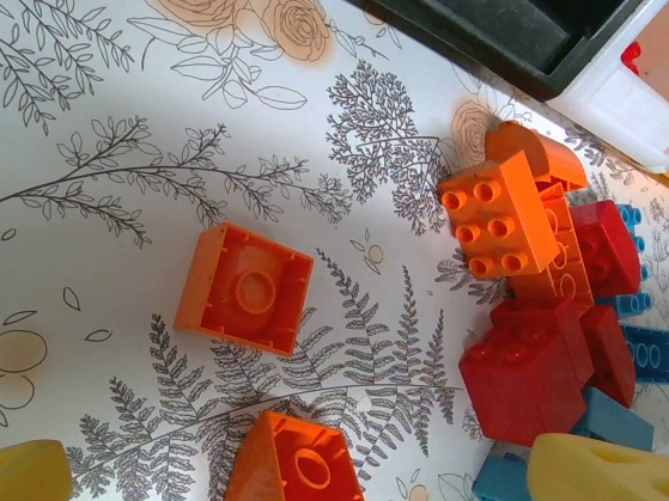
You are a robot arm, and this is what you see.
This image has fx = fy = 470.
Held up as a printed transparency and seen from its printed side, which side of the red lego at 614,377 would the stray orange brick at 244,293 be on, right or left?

left

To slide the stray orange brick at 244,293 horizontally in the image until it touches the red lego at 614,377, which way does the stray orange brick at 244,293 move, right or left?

right

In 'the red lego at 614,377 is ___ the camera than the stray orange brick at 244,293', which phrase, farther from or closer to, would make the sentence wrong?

closer to

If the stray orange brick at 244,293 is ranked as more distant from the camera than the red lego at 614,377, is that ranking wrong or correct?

wrong

